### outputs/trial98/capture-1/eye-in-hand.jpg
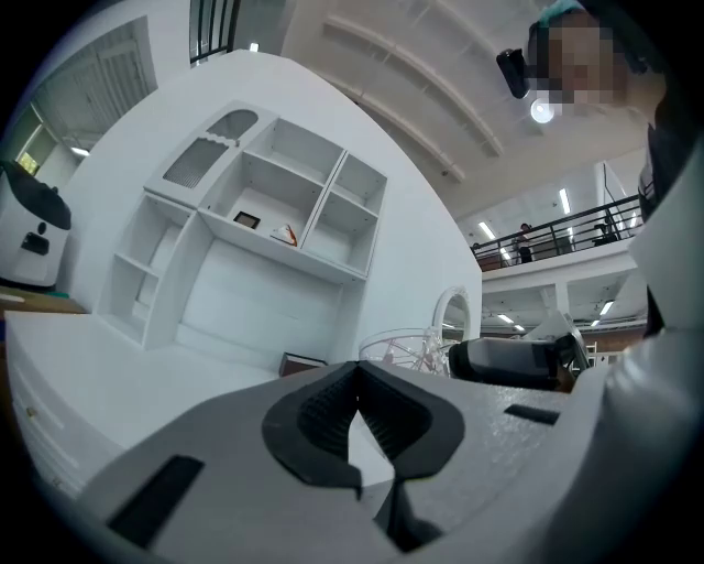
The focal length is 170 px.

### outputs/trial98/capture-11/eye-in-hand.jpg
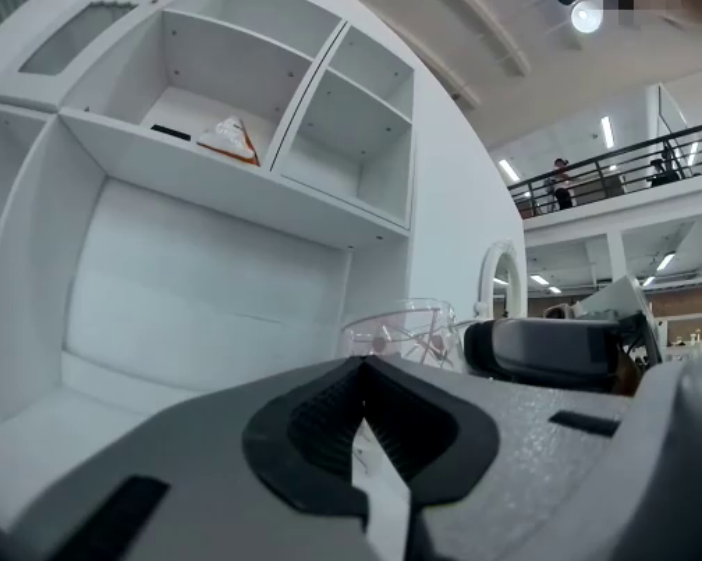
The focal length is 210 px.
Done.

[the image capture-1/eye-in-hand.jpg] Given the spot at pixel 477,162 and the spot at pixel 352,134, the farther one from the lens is the spot at pixel 477,162.
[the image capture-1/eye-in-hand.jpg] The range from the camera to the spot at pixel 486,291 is 3.09 metres.
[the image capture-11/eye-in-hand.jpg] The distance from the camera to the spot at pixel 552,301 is 5.11 metres.
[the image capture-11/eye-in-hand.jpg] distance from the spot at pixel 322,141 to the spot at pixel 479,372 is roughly 0.69 metres
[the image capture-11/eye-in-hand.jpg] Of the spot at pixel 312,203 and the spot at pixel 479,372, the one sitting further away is the spot at pixel 312,203.
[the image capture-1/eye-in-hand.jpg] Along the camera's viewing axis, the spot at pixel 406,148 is 3.67 metres out.
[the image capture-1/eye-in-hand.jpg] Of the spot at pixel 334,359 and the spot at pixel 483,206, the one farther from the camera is the spot at pixel 483,206.
